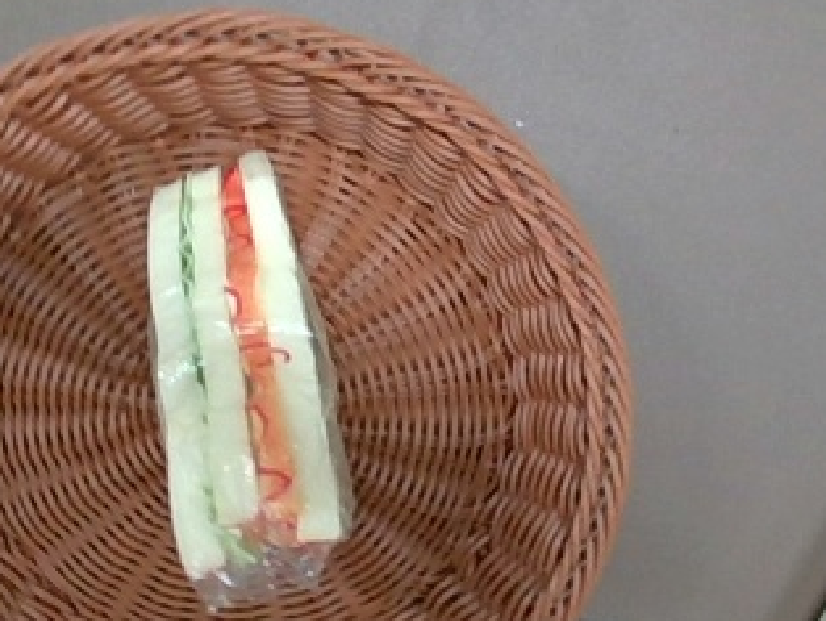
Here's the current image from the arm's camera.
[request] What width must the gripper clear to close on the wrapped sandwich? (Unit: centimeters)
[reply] 5.5 centimeters.
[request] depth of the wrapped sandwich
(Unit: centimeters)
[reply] 29.5 centimeters.
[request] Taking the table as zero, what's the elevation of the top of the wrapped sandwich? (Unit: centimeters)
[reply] 13.2 centimeters.
